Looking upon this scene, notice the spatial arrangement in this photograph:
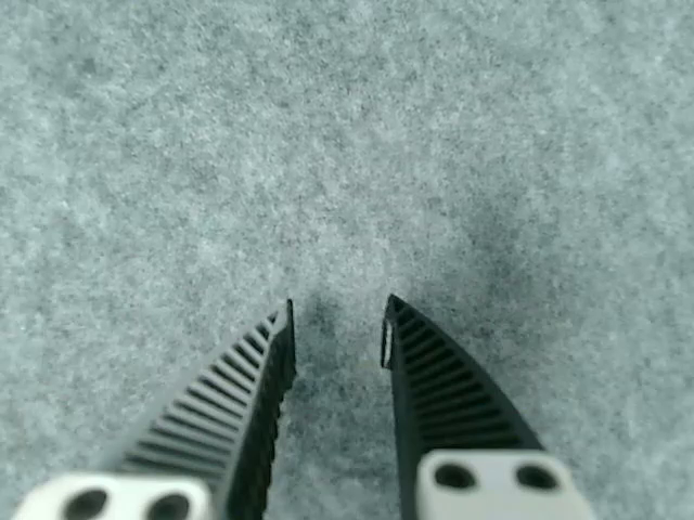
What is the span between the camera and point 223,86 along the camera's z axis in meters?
0.130

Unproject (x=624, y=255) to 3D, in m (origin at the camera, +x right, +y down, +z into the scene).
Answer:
(0.086, 0.000, 0.149)

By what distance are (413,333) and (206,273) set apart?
0.184 ft

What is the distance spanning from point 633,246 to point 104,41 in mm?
158

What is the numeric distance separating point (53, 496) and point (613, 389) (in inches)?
5.86

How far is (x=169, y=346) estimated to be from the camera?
129mm

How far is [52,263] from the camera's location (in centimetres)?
12.3

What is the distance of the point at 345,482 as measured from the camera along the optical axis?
14.0 cm

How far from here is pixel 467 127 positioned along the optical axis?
0.463 ft

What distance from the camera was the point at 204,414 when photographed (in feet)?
0.295

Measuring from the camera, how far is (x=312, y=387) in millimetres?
136

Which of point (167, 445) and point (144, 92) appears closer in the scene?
point (167, 445)

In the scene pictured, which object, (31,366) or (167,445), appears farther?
(31,366)

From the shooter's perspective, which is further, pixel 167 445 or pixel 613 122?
pixel 613 122

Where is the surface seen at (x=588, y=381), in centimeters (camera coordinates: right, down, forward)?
(7.6, 3.8, 15.0)

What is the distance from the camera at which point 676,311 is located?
0.500 feet

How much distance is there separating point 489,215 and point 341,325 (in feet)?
0.175

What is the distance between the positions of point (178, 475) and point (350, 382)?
0.222 ft

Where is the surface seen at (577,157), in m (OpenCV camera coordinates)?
(0.071, -0.029, 0.146)

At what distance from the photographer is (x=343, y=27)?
13.4 centimetres

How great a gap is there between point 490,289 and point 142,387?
0.099m
